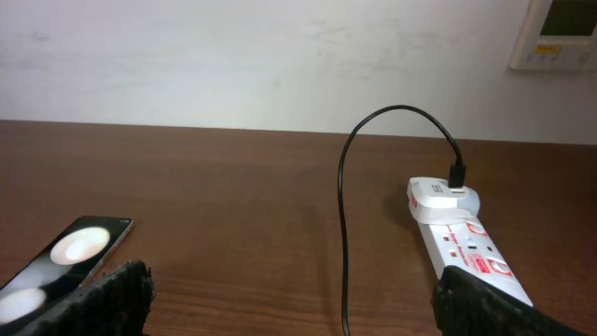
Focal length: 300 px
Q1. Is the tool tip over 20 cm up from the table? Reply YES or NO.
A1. NO

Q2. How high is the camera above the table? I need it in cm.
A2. 24.8

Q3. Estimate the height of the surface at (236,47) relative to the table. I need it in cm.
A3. 16.1

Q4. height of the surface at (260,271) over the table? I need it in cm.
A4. 0.0

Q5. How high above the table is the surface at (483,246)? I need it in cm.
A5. 2.6

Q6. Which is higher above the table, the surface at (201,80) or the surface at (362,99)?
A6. surface at (201,80)

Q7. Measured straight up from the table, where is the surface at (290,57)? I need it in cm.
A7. 14.6

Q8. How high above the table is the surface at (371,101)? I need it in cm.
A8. 6.9

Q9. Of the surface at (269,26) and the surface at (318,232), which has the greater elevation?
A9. surface at (269,26)

